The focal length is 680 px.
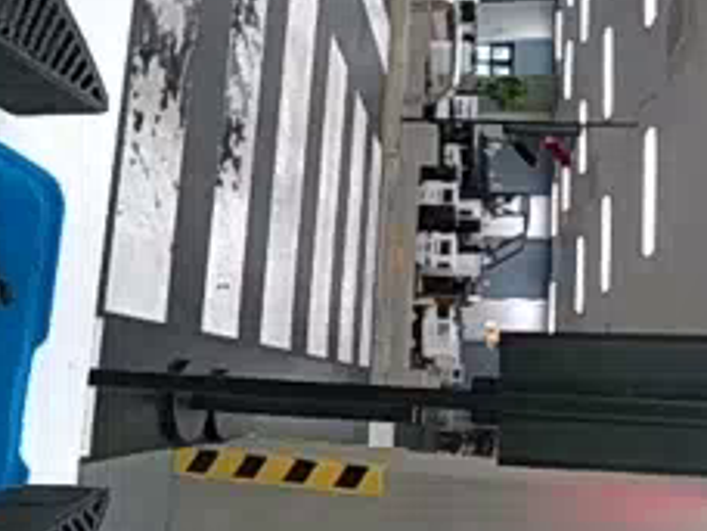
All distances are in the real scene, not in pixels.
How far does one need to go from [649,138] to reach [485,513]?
468.8 centimetres

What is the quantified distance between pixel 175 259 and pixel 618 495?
1.726m

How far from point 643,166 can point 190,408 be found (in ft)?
16.236

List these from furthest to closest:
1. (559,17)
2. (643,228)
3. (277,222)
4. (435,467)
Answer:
(559,17), (643,228), (277,222), (435,467)

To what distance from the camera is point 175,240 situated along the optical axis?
248.3cm

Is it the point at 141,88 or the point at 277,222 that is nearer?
the point at 141,88

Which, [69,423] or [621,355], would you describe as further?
[621,355]

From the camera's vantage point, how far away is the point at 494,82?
25.251 ft

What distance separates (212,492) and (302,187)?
2.125 meters

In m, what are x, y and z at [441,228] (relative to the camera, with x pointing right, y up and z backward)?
(0.969, 0.403, -7.481)

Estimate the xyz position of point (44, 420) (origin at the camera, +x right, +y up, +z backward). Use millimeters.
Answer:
(-275, -138, -590)

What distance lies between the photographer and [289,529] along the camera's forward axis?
7.637 ft

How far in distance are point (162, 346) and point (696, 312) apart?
3671mm

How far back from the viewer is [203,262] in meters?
2.736

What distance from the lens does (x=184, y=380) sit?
175.1 cm

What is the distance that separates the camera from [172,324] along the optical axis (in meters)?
2.477

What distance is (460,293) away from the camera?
7.423 meters

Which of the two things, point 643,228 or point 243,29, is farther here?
point 643,228

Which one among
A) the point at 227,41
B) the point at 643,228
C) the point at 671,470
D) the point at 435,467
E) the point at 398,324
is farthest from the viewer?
the point at 398,324

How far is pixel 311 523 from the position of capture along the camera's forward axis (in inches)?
91.24

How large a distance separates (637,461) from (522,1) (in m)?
7.304

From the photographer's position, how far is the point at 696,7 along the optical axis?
16.427 ft

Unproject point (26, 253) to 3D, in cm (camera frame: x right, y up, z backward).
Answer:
(-22.9, 0.8, -46.9)
